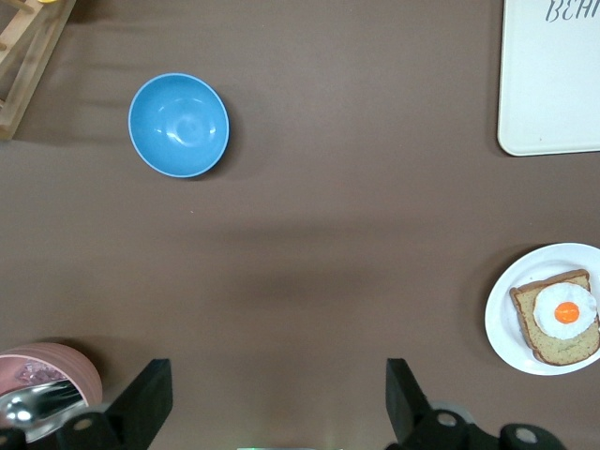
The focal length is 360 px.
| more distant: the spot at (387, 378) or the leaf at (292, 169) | Not in frame |
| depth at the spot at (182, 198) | 56 centimetres |
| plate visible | Yes |
